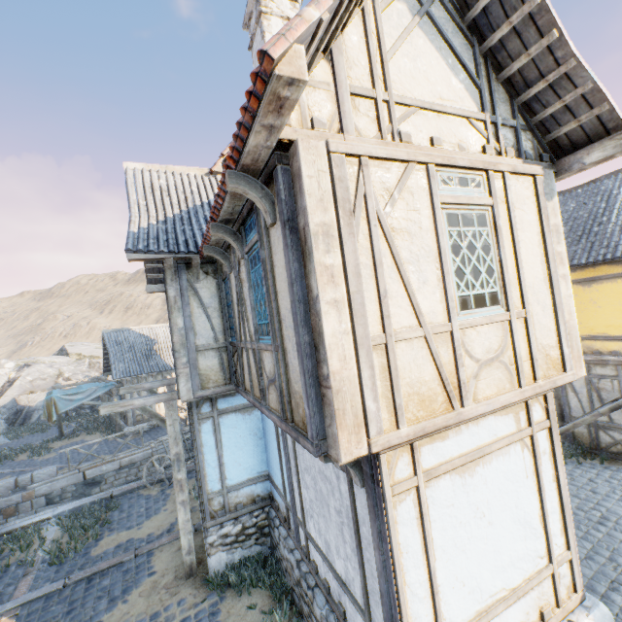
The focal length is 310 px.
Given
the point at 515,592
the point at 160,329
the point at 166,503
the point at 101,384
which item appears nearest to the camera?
the point at 515,592

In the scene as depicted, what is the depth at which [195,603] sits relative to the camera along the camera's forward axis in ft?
20.5

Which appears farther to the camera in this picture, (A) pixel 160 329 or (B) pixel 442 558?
(A) pixel 160 329

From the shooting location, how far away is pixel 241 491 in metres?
7.35

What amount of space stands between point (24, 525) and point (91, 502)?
68.8 inches

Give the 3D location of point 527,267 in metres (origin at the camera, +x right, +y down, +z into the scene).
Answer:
(2.86, -0.57, 4.11)

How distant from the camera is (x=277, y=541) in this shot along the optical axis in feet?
21.8

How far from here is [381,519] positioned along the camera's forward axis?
3.23 m

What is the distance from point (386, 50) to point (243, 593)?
9.39 meters

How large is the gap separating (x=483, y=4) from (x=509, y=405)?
504 cm

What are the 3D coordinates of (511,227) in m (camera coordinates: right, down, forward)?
(2.59, -1.07, 4.01)

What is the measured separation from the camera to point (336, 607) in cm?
450

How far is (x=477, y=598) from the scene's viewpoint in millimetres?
3570

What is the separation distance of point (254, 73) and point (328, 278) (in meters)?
1.64

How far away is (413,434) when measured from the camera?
3.09 metres

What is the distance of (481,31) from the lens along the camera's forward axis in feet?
13.4

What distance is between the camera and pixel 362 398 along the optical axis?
293 cm

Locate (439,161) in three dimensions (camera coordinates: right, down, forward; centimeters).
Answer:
(147, -170, 354)

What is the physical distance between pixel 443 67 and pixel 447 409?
4.18m

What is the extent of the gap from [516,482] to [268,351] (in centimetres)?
362

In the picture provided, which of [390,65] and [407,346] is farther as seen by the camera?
[390,65]

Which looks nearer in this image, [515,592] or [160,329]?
[515,592]

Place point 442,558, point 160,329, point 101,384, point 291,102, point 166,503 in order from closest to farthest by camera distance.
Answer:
1. point 291,102
2. point 442,558
3. point 166,503
4. point 101,384
5. point 160,329
